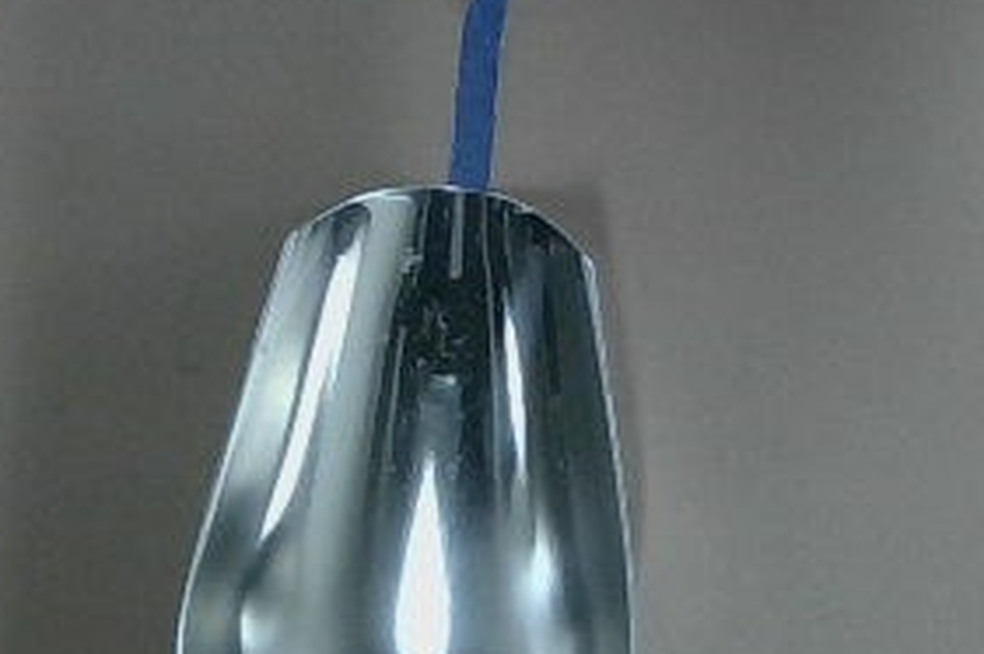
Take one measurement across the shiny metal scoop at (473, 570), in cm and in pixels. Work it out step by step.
True span ≈ 9.7 cm
Opposite edges: (190, 570), (628, 570)
Span in pixels = 628 - 190 = 438 px
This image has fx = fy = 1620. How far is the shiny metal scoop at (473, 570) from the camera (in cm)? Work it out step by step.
Distance = focal length * true span / span in pixels = 1620 * 9.7 / 438 = 35.9 cm
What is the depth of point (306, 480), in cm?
36.0
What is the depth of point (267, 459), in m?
0.361
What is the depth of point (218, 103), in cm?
38.8
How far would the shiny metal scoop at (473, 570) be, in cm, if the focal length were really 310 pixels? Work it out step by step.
Distance = focal length * true span / span in pixels = 310 * 9.7 / 438 = 6.9 cm
